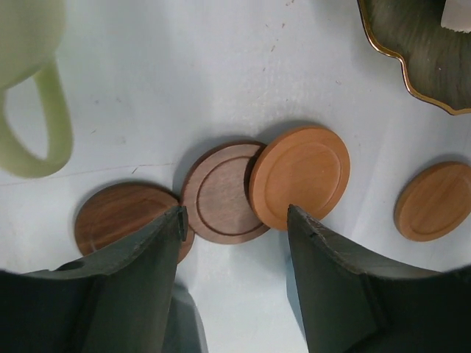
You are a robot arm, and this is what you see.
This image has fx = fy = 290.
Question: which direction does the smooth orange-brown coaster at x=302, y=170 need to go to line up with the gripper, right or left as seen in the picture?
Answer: Left

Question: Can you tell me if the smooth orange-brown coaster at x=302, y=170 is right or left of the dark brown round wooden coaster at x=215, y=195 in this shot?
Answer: Right

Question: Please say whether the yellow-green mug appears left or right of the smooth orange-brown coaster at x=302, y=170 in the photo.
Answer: Left

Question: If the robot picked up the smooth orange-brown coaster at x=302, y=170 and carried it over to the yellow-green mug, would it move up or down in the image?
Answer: Up

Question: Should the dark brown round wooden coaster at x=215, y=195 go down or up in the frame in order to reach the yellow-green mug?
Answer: Up

